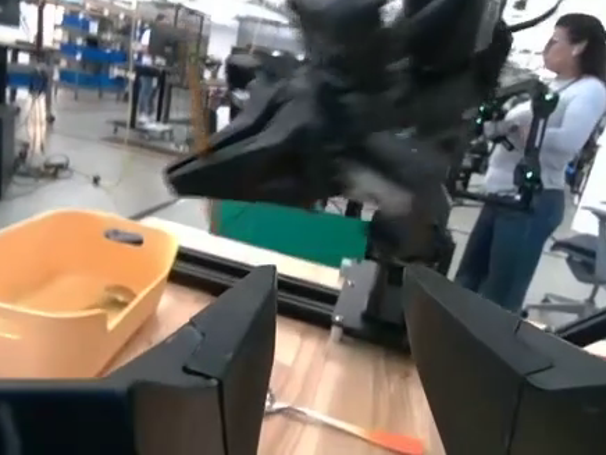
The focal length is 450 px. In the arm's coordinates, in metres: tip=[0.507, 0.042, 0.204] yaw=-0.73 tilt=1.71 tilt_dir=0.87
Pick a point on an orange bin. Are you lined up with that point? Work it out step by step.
Orange bin: pixel (38, 288)
Where the gripper would land if lowered vertically: below the picture
Offset right in the picture ≈ -0.248 m
Offset up in the picture ≈ 0.321 m
Picture right, in the arm's axes = (cos(yaw), sin(yaw)) = (cos(-0.73), sin(-0.73)) = (0.745, -0.667)
Picture up, in the arm's axes = (-sin(yaw), cos(yaw)) = (0.667, 0.745)
Move = offset right × picture right + offset up × picture up = -0.248 × (0.745, -0.667) + 0.321 × (0.667, 0.745) = (0.029, 0.405) m
Goal = tip + move = (0.507, 0.042) + (0.029, 0.405) = (0.536, 0.447) m
Length of the move = √(0.029² + 0.405²) = 0.406 m
Lined up (within 0.02 m)? 0.406 ≥ 0.02, so no
